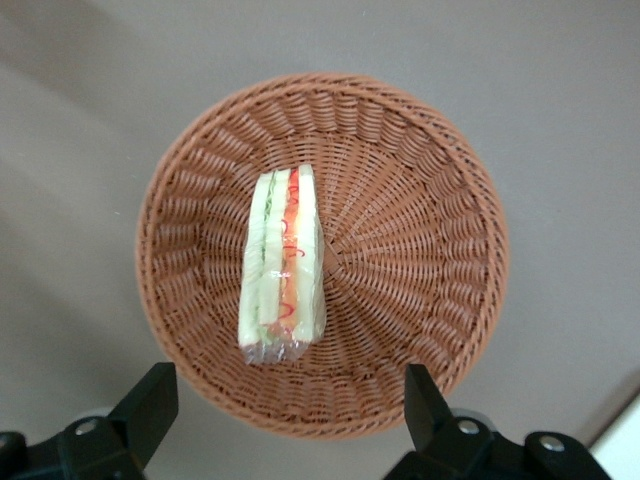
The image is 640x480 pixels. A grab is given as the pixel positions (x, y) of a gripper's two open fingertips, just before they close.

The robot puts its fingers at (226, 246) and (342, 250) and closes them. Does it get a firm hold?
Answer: Yes

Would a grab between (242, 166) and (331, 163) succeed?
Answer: No

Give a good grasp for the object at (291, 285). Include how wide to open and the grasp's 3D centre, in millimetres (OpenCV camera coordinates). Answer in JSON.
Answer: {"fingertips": [[232, 255], [335, 252]], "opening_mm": 71, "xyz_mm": [-27, 6, 267]}

